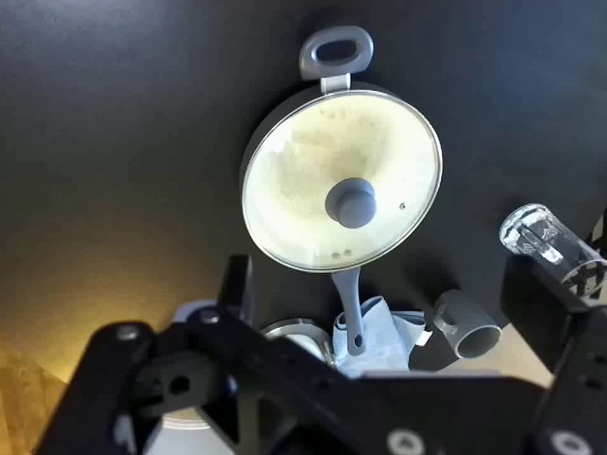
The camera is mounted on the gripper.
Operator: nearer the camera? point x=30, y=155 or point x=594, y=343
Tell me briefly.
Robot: Of point x=30, y=155 and point x=594, y=343, nearest the camera position is point x=594, y=343.
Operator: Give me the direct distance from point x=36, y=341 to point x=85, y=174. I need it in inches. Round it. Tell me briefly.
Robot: Measured in 3D, the distance from point x=36, y=341 to point x=85, y=174 is 12 inches.
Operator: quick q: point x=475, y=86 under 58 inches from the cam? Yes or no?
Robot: yes
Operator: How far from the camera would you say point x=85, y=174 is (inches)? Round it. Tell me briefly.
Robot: Point x=85, y=174 appears at a camera distance of 23 inches.
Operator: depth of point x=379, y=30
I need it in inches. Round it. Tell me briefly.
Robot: Measured from the camera, point x=379, y=30 is 22 inches away.
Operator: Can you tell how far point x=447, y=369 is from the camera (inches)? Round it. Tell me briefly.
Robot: Relative to the camera, point x=447, y=369 sits at a depth of 42 inches.
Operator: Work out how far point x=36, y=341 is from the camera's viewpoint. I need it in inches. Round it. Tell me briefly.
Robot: From the viewpoint of this photo, point x=36, y=341 is 28 inches away.
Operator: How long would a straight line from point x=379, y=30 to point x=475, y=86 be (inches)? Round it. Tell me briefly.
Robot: The distance from point x=379, y=30 to point x=475, y=86 is 7 inches.
